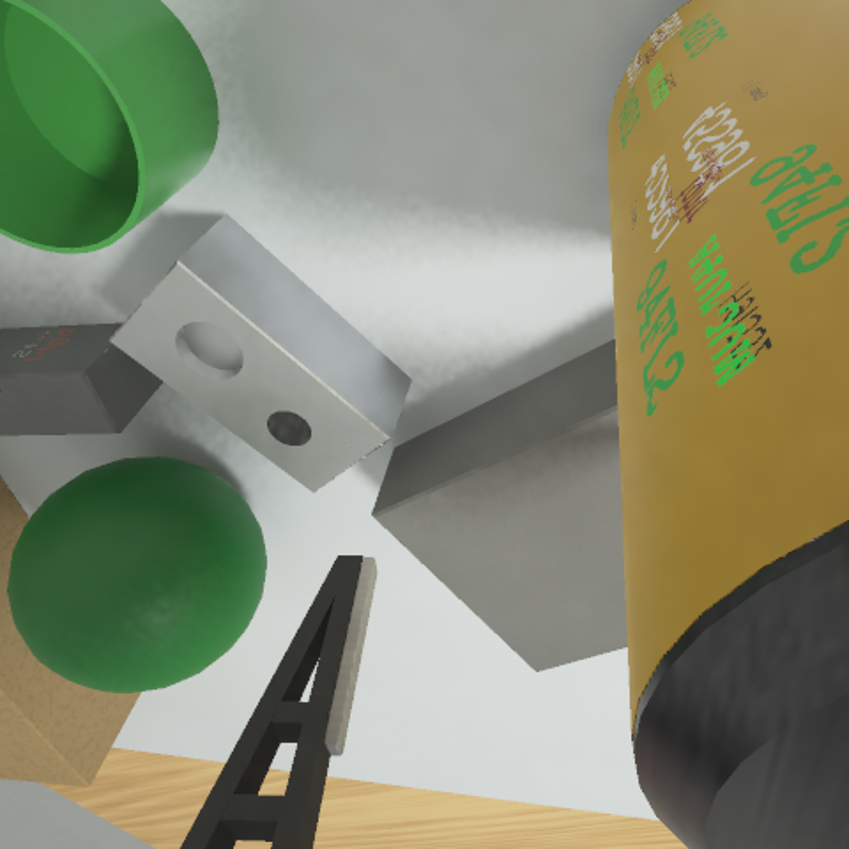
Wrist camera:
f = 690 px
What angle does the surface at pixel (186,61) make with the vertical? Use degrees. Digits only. 1
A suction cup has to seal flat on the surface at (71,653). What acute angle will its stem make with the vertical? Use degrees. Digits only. 11
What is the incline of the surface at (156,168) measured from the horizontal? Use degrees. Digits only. 90
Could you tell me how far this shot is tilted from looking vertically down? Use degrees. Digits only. 41
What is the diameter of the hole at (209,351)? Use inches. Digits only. 0.6
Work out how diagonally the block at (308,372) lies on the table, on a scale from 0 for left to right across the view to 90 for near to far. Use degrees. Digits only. 44
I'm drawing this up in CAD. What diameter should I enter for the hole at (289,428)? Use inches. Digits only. 0.4
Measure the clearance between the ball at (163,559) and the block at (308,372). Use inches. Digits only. 1.0
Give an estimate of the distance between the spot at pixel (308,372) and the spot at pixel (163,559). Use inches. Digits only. 2.5
